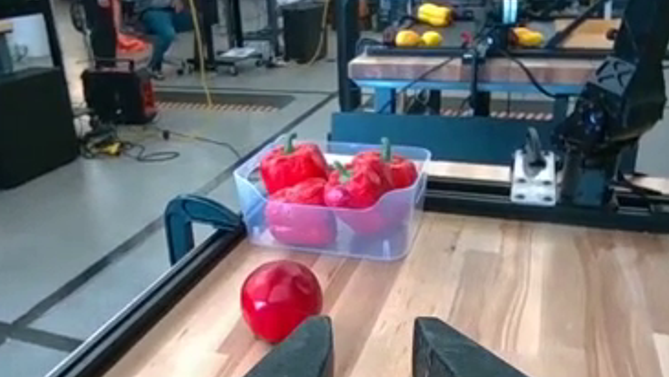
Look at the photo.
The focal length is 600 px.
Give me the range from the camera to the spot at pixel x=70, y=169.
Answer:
Approximately 11.6 feet.
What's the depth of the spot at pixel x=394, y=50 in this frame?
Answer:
Approximately 6.0 feet.
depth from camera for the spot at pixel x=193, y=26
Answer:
Approximately 17.6 feet.
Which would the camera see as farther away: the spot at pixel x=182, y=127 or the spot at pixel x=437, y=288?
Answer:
The spot at pixel x=182, y=127.
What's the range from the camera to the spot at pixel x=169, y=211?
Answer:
Approximately 2.2 feet.
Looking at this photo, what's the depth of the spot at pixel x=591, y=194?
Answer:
Approximately 2.2 feet.
